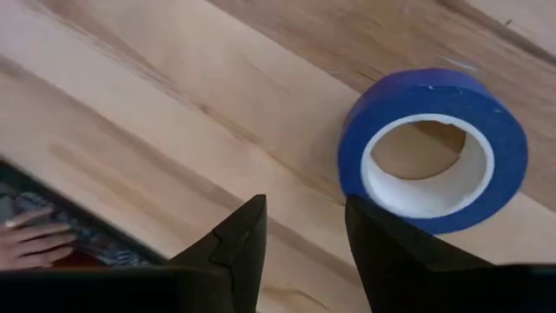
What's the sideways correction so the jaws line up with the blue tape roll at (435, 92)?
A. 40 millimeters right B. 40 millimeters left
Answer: A
